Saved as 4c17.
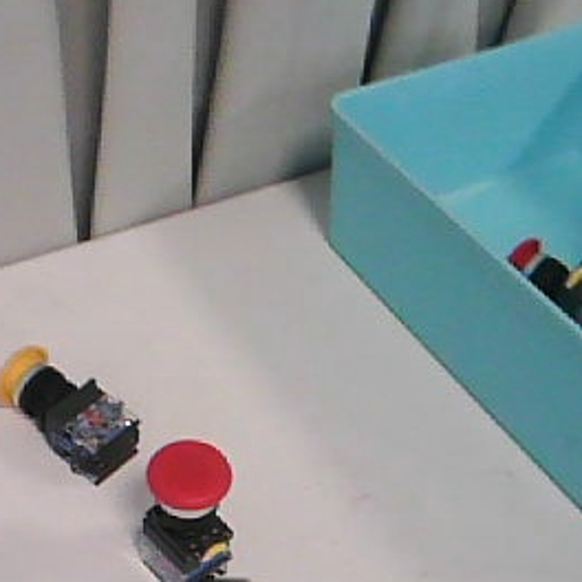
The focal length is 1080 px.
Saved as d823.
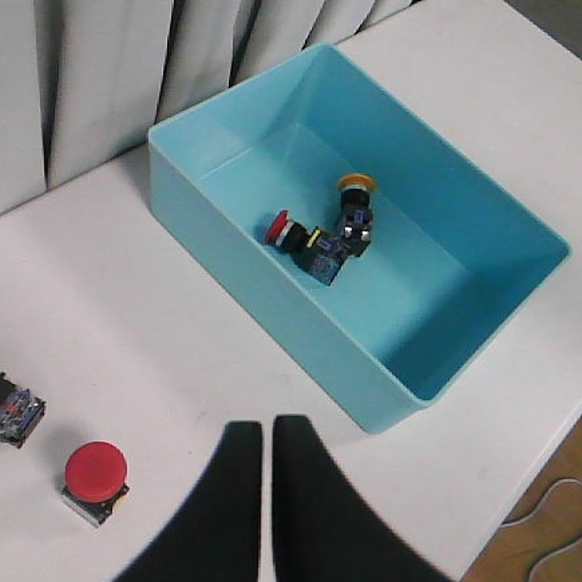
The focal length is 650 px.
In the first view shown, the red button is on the left.
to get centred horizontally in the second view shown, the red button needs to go right.
